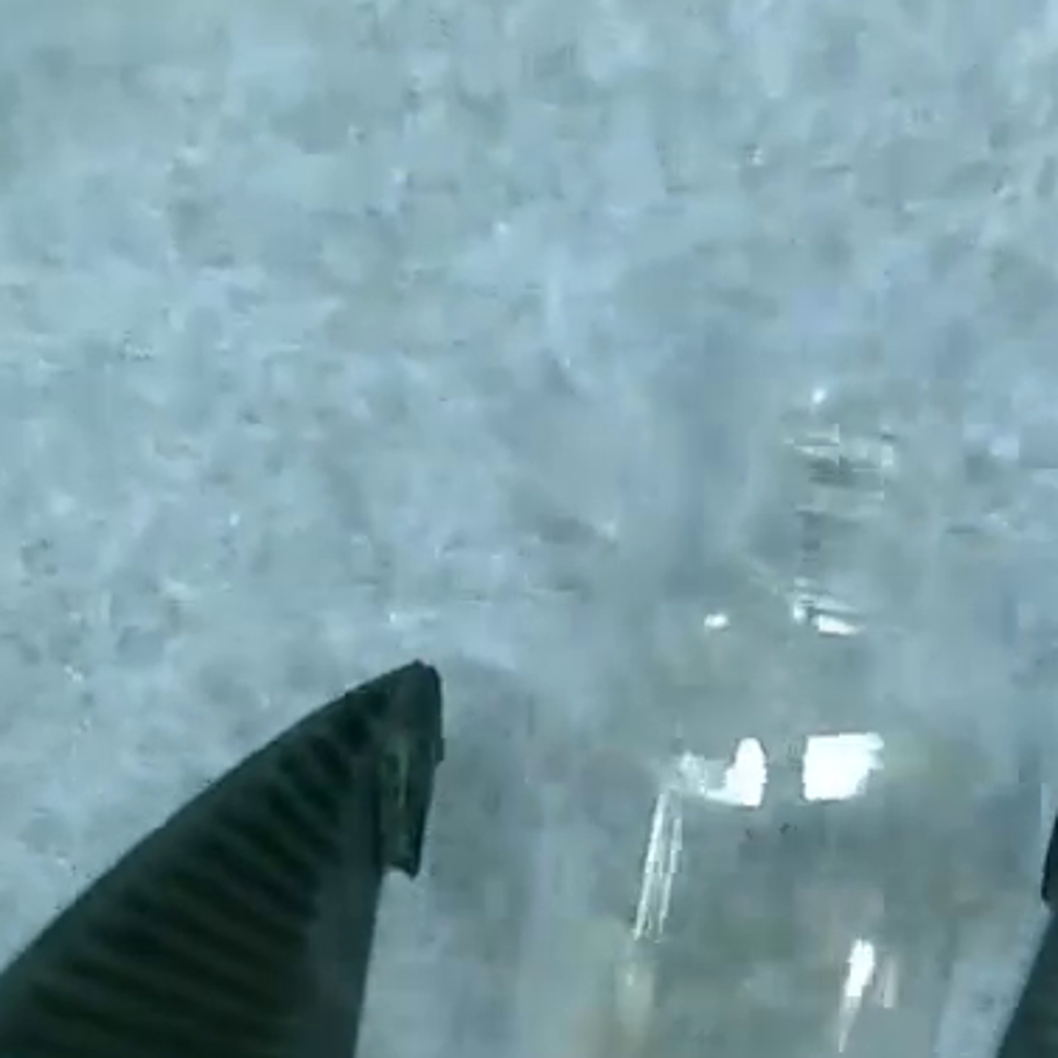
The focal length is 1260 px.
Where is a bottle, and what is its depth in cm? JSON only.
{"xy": [809, 860], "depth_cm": 13.8}
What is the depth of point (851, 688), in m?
0.13
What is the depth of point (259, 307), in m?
0.12
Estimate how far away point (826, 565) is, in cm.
12.4
